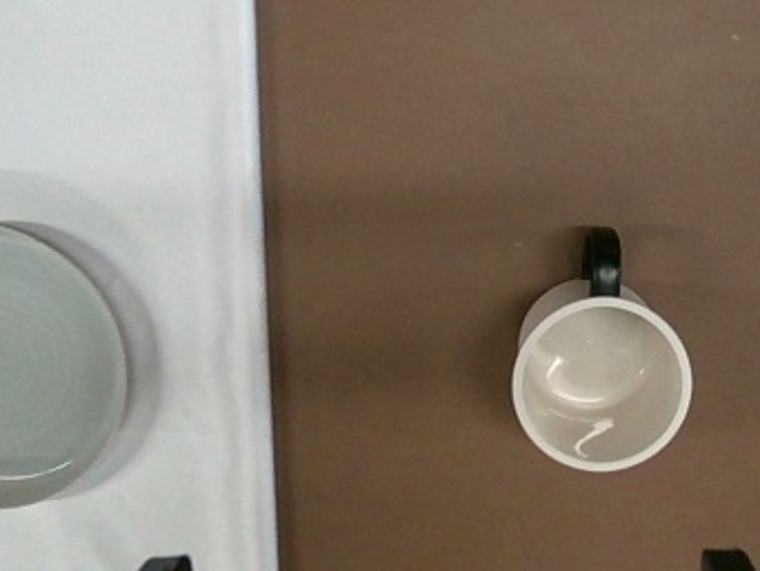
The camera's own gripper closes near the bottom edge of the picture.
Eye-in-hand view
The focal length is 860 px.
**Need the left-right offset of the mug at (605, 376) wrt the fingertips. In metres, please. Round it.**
Right by 0.08 metres.

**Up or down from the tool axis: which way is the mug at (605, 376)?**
Down.

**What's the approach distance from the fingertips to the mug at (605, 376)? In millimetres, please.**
370 millimetres.

